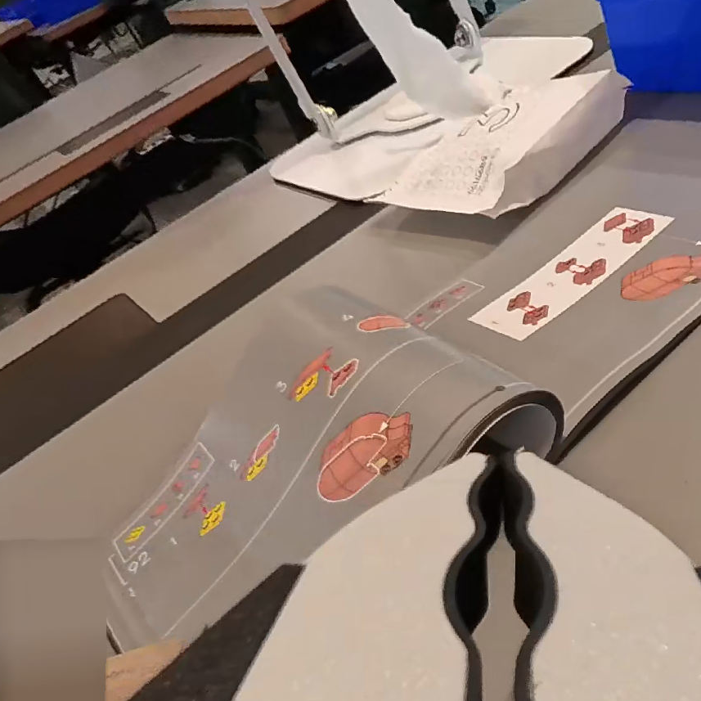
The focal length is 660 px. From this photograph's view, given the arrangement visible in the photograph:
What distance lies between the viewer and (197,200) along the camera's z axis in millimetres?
3310

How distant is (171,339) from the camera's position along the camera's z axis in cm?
43.4

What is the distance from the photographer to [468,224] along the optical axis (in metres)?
0.39

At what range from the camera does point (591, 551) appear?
88 mm

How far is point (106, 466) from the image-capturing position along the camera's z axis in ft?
1.16

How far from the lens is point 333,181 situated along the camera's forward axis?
511mm
